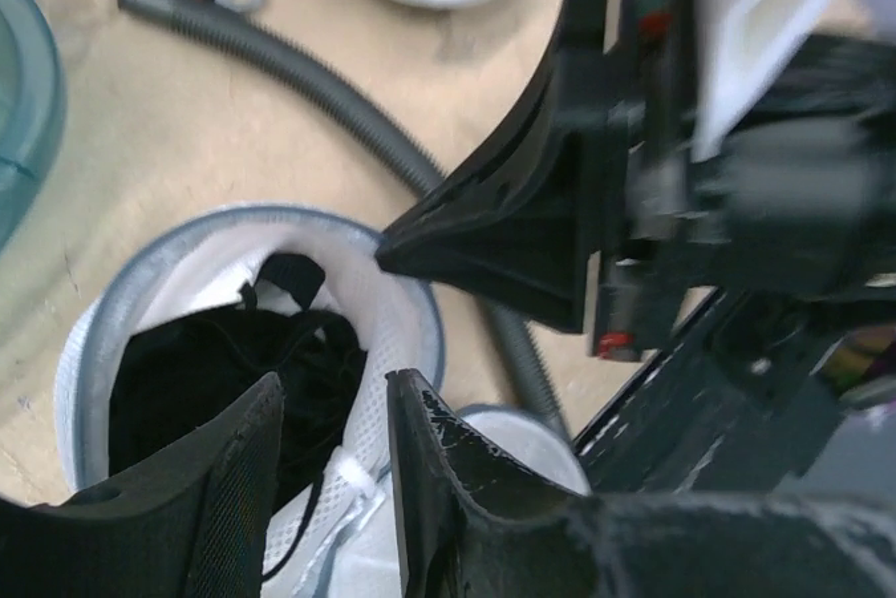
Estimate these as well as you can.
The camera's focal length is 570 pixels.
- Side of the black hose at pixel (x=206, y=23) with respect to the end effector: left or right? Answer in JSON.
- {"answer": "left"}
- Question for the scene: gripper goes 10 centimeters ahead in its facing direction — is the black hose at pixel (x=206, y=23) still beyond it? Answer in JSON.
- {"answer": true}
